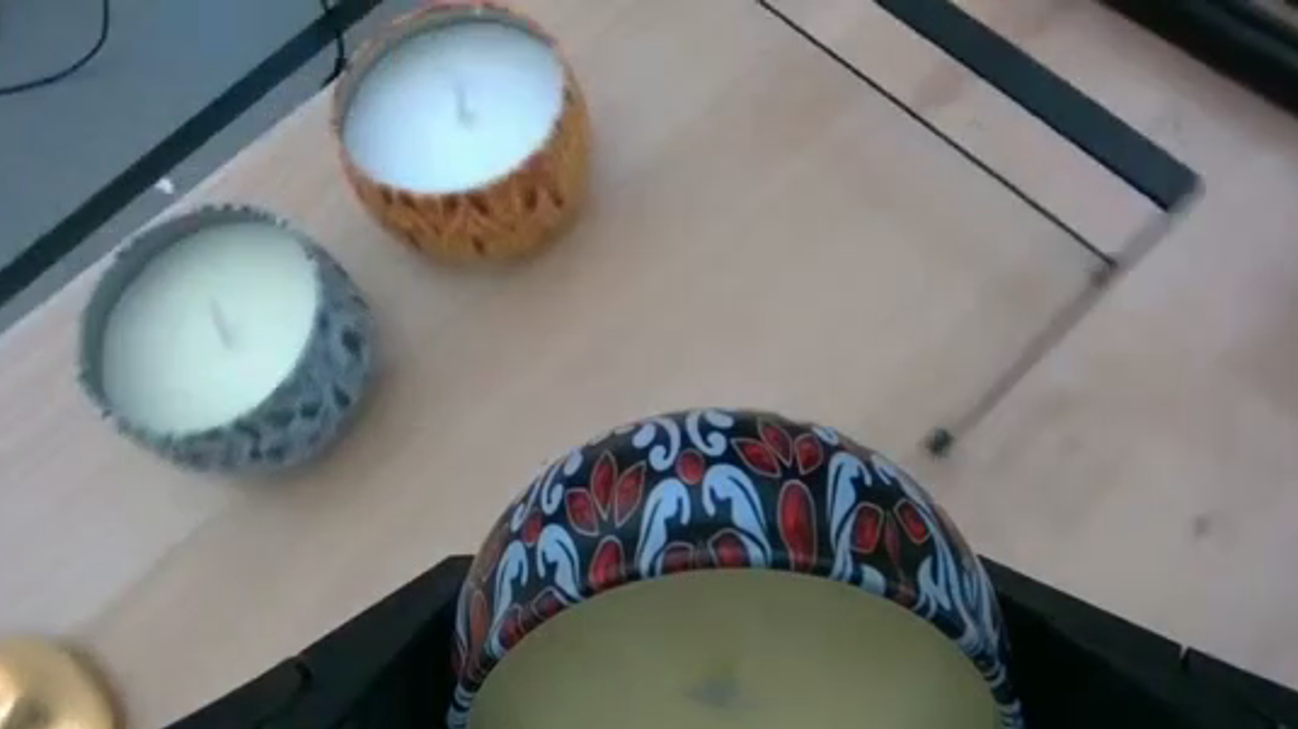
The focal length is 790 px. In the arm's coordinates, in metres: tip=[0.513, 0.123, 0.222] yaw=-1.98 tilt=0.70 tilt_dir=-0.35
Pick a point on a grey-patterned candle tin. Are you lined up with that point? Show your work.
Grey-patterned candle tin: at (226, 340)
Going straight down, the gripper lands at: (703, 580)
Gap right in the image ≈ -0.105 m
Gap up in the image ≈ 0.063 m
Image right, in the arm's axes = (cos(yaw), sin(yaw)) = (cos(-1.98), sin(-1.98)) = (-0.398, -0.917)
Image up, in the arm's axes = (-sin(yaw), cos(yaw)) = (0.917, -0.398)
Move = gap right × image right + gap up × image up = -0.105 × (-0.398, -0.917) + 0.063 × (0.917, -0.398) = (0.100, 0.071) m
New position = tip + move = (0.513, 0.123) + (0.100, 0.071) = (0.613, 0.194) m
Length of the move = √(0.100² + 0.071²) = 0.123 m
Lined up (within 0.02 m)? 0.123 ≥ 0.02, so no
